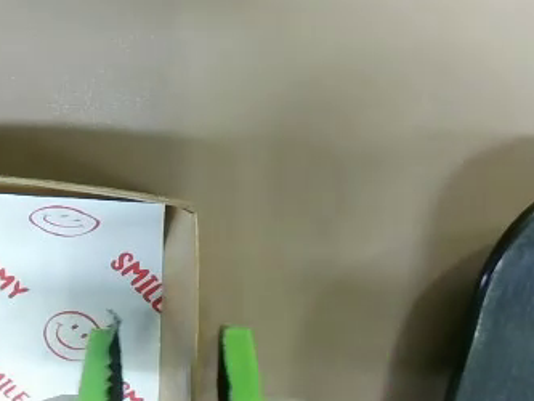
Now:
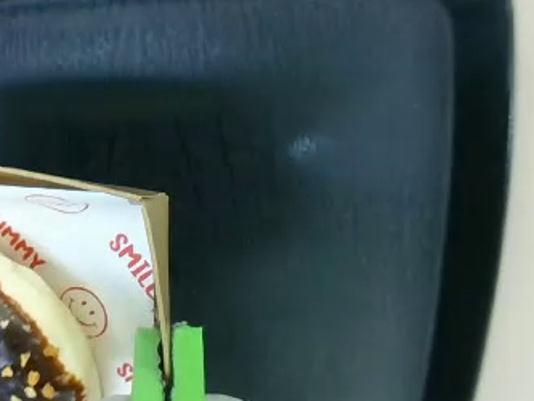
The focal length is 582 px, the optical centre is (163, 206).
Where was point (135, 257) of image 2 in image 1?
moved
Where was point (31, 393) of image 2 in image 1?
out of view
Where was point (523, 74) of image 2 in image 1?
out of view
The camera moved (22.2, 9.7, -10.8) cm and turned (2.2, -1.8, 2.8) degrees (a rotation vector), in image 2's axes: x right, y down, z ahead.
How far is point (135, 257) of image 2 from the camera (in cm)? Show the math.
Same point in image 1: it moved, so can't triangulate
Depth by eye ≈ 14.6 cm
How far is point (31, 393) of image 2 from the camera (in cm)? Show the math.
Same point in image 1: out of view, so can't triangulate
Depth by eye ≈ 14.7 cm
